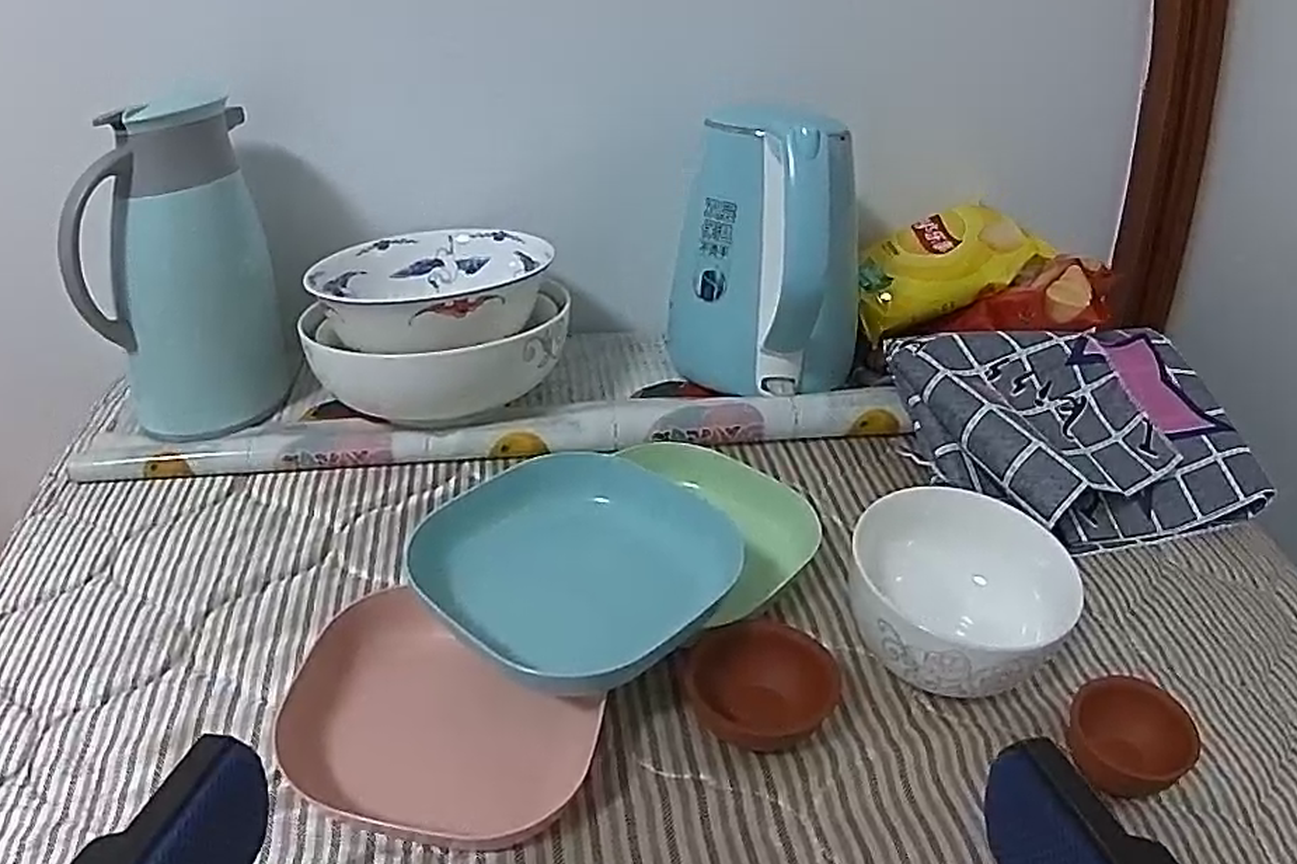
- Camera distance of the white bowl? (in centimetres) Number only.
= 44.0
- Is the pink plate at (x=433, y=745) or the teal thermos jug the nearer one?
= pink plate
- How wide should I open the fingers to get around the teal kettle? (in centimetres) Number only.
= 13.0
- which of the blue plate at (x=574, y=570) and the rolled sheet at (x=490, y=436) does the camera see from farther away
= rolled sheet
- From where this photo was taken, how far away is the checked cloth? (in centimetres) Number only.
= 55.6
